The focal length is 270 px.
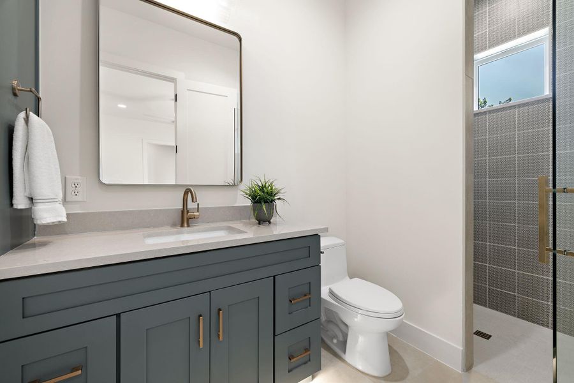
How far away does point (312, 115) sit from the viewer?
211cm

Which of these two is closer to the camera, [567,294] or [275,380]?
[567,294]

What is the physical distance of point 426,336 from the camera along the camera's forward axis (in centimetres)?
175

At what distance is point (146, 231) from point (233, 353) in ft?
2.36

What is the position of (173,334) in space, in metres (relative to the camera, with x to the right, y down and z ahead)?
(-0.43, 0.54, 1.00)

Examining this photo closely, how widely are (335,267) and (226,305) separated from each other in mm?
979

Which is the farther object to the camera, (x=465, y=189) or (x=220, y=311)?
(x=465, y=189)

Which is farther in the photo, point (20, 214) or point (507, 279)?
point (507, 279)

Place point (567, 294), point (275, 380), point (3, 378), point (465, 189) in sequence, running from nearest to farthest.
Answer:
1. point (3, 378)
2. point (567, 294)
3. point (275, 380)
4. point (465, 189)

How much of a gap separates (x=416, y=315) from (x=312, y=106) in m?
1.70

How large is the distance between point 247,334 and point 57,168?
3.42 feet

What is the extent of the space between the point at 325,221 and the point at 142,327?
1513 mm

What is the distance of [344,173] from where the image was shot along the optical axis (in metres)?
2.32

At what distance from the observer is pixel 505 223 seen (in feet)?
7.22

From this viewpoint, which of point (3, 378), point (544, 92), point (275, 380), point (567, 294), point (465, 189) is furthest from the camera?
point (544, 92)

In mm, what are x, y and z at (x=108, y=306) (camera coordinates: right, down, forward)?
(-595, 384, 885)

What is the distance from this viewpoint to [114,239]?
1147mm

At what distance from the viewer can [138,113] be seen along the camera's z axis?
1430 millimetres

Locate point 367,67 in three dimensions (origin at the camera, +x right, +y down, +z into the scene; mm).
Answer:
(651, -1001, 2139)

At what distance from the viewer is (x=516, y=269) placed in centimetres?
214

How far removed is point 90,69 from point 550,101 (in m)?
3.00

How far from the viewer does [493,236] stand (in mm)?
2275

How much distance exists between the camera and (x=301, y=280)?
4.42ft
